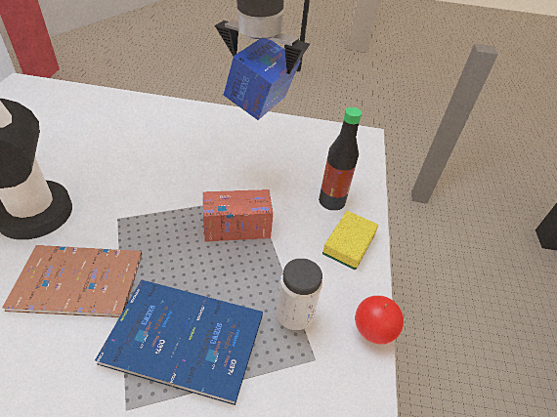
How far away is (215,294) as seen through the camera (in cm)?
73.0

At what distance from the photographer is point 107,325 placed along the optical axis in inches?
26.62

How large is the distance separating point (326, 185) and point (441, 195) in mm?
1596

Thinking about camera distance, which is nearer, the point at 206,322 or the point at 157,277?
the point at 206,322

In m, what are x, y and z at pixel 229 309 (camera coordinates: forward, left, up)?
(0.696, 0.083, -0.169)

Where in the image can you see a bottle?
[341, 163]

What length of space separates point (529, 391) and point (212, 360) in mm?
1436

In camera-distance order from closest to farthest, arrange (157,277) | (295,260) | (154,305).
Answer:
(295,260) < (154,305) < (157,277)

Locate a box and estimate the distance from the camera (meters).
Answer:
[237, 215], 0.767 meters

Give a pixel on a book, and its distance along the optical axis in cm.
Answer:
(74,281), 71.2 cm

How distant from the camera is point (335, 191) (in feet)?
2.820

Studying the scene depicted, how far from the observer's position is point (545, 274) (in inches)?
75.94

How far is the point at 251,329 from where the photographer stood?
2.211 feet

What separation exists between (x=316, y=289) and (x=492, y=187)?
81.56 inches

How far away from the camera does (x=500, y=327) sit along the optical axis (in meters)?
1.717

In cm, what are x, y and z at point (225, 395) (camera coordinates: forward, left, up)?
(60.0, 7.7, -26.9)

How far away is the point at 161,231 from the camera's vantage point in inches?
32.21

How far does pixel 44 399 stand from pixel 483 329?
162.8 cm

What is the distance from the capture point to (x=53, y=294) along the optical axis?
69.2 centimetres

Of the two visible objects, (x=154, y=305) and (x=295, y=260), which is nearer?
(x=295, y=260)
